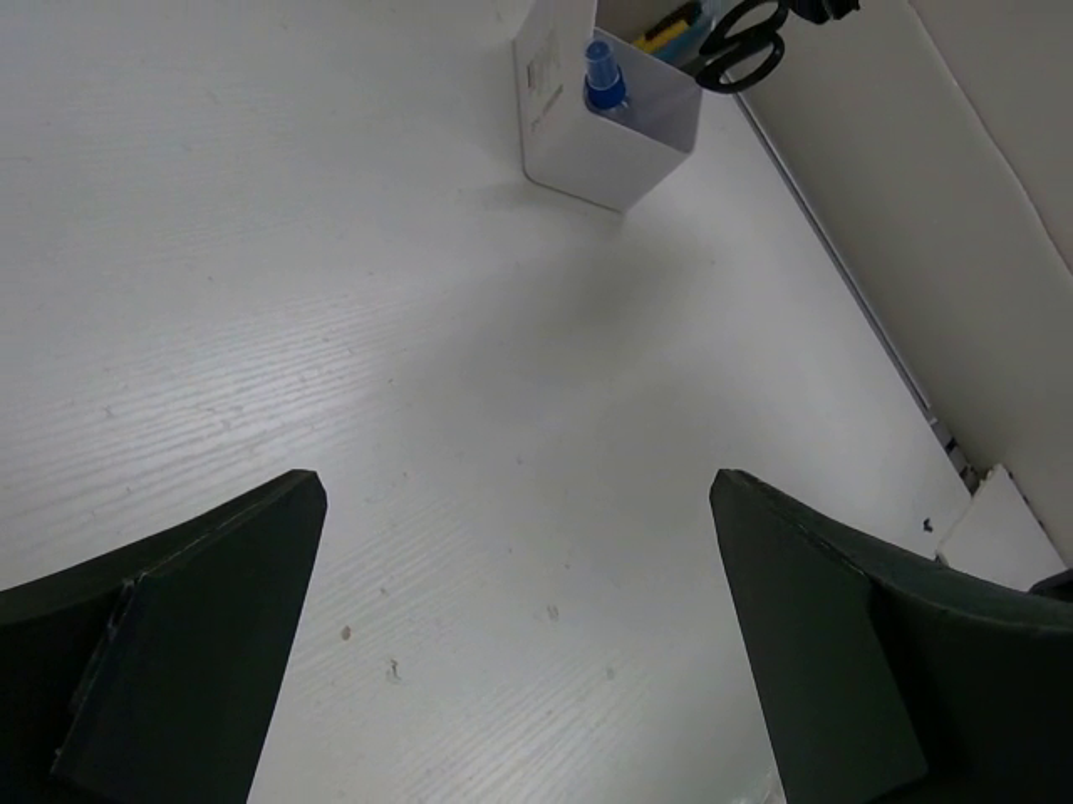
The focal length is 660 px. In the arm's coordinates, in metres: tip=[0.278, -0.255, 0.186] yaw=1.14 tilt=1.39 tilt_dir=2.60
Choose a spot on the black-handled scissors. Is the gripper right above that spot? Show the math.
Black-handled scissors: at (725, 49)
Going straight down, the gripper lands at: (322, 606)
Error right in the picture ≈ 0.177 m
Error up in the picture ≈ 0.350 m
Picture right, in the arm's axes = (cos(yaw), sin(yaw)) = (cos(1.14), sin(1.14)) = (0.418, 0.909)
Picture up, in the arm's axes = (-sin(yaw), cos(yaw)) = (-0.909, 0.418)
Move = error right × picture right + error up × picture up = 0.177 × (0.418, 0.909) + 0.350 × (-0.909, 0.418) = (-0.244, 0.307) m
New position = tip + move = (0.278, -0.255) + (-0.244, 0.307) = (0.034, 0.052) m
Length of the move = √((-0.244)² + 0.307²) = 0.392 m
Lined up (within 0.02 m)? 0.392 ≥ 0.02, so no
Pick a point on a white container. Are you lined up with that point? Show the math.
White container: at (582, 154)
Going straight down, the gripper lands at: (322, 606)
Error right in the picture ≈ 0.115 m
Error up in the picture ≈ 0.293 m
Picture right, in the arm's axes = (cos(yaw), sin(yaw)) = (cos(1.14), sin(1.14)) = (0.418, 0.909)
Picture up, in the arm's axes = (-sin(yaw), cos(yaw)) = (-0.909, 0.418)
Move = error right × picture right + error up × picture up = 0.115 × (0.418, 0.909) + 0.293 × (-0.909, 0.418) = (-0.218, 0.227) m
New position = tip + move = (0.278, -0.255) + (-0.218, 0.227) = (0.060, -0.028) m
Length of the move = √((-0.218)² + 0.227²) = 0.315 m
Lined up (within 0.02 m)? 0.315 ≥ 0.02, so no
